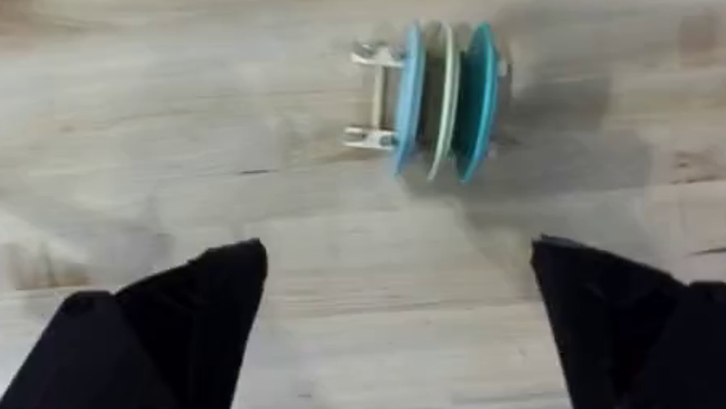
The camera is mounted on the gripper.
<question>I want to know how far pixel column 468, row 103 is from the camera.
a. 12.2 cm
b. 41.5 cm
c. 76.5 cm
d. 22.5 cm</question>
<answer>b</answer>
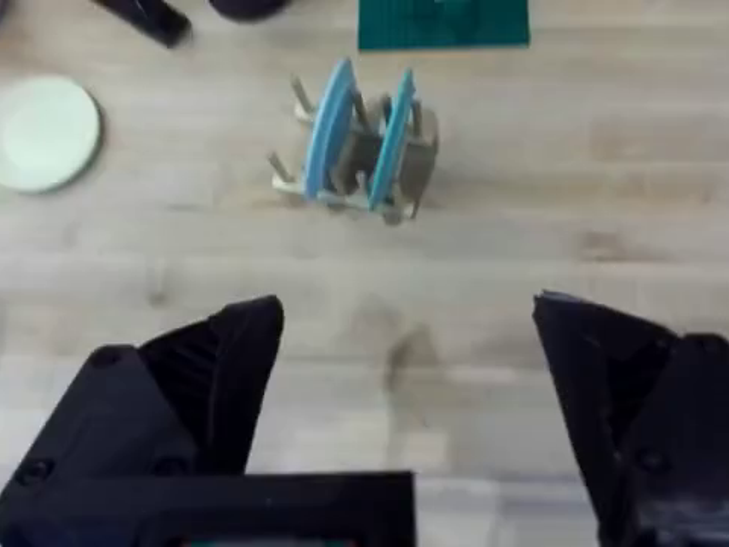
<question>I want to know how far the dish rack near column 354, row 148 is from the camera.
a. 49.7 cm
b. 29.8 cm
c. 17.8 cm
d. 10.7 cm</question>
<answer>a</answer>
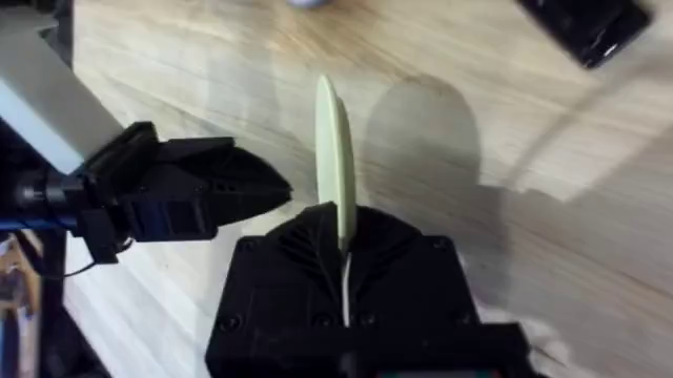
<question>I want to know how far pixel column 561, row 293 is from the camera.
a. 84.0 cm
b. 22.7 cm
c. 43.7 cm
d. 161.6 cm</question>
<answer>b</answer>
